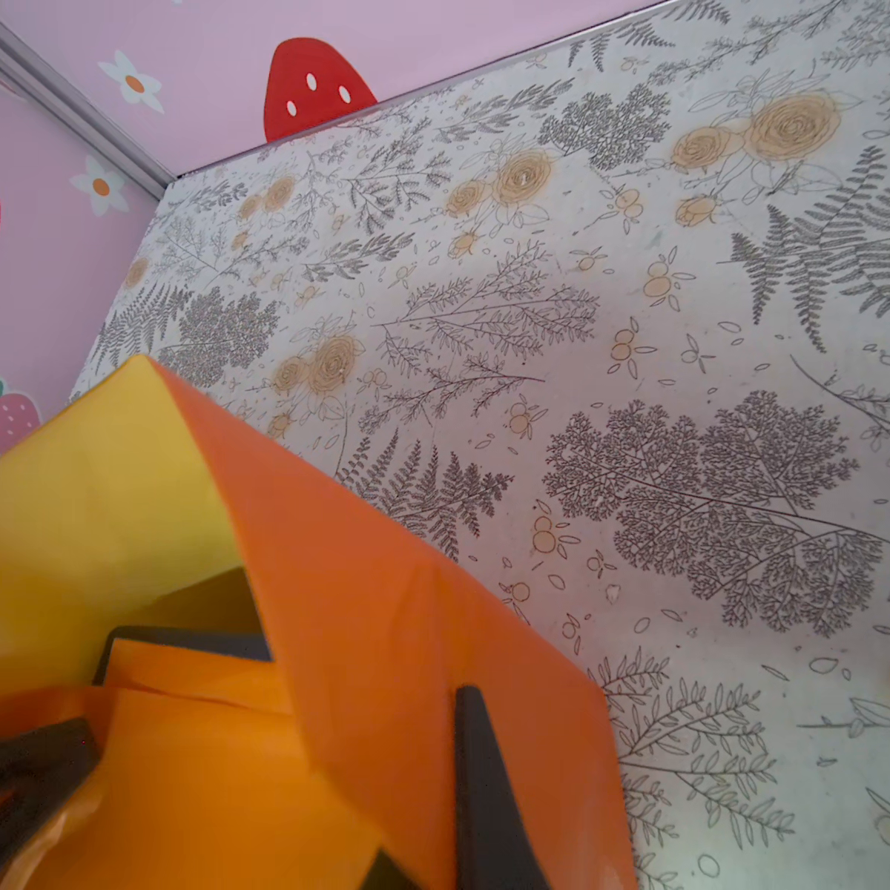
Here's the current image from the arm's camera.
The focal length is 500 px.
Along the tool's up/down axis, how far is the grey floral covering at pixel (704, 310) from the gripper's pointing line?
3.1 centimeters up
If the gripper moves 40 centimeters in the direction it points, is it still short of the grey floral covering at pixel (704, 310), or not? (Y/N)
N
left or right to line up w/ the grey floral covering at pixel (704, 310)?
right
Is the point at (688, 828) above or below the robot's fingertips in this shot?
below
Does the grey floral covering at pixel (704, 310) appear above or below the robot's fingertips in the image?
above
